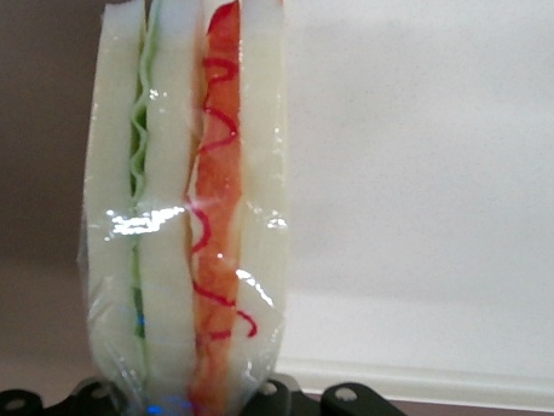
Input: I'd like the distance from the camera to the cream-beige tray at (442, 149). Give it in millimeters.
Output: Approximately 234 mm.
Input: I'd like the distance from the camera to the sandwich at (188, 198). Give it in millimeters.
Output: Approximately 102 mm.
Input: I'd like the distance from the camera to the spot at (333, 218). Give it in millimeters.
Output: Approximately 251 mm.
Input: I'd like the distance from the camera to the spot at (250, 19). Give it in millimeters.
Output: Approximately 110 mm.
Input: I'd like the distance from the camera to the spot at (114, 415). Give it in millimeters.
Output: Approximately 107 mm.
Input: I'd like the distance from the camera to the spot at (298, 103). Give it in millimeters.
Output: Approximately 219 mm.
